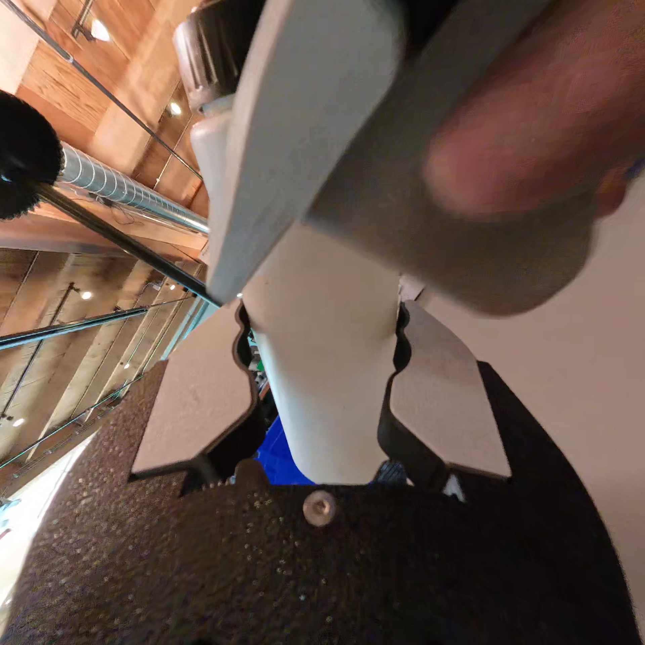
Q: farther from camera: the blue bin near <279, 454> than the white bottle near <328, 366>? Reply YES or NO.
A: YES
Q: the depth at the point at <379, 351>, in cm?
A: Approximately 11.4 cm
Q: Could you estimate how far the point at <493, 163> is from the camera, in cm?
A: Approximately 3.7 cm
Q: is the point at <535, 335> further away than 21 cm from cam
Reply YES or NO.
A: YES
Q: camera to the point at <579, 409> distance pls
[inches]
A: Approximately 7.7 in
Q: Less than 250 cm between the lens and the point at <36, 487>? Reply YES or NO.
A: NO
